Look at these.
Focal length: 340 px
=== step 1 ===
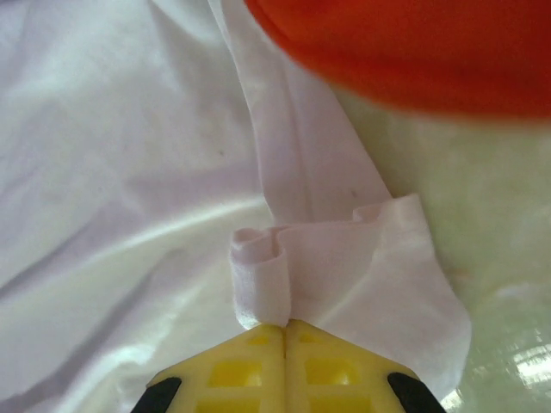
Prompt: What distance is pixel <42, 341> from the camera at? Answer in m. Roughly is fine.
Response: Around 0.24 meters

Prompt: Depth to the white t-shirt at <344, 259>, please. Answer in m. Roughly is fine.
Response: Around 0.14 meters

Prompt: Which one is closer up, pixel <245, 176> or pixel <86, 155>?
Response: Pixel <245, 176>

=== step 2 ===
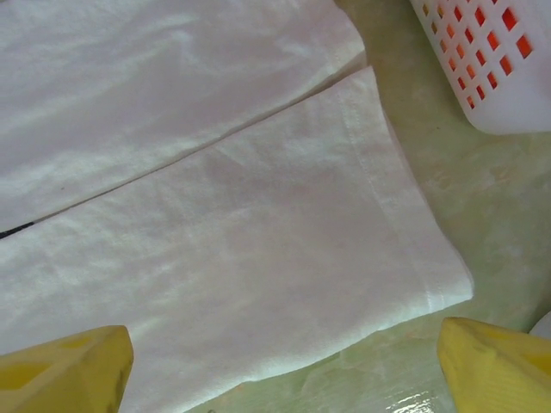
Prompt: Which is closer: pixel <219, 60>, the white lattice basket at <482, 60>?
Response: The white lattice basket at <482, 60>

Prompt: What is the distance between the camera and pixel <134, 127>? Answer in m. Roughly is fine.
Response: Around 0.19 meters

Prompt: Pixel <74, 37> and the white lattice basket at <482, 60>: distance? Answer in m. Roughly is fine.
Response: Around 0.22 meters

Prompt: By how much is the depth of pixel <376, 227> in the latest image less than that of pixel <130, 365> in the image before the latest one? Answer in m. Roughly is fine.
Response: 0.03 meters

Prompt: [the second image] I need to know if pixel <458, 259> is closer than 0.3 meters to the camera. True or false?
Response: True

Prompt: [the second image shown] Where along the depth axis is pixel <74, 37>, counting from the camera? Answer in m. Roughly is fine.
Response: Around 0.20 meters

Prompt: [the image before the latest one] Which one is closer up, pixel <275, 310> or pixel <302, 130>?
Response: Pixel <275, 310>

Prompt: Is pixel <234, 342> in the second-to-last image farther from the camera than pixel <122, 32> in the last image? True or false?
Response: False

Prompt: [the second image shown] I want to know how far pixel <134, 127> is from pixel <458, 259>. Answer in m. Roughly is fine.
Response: Around 0.19 meters

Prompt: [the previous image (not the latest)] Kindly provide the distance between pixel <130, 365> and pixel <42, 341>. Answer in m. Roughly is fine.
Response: Around 0.08 meters

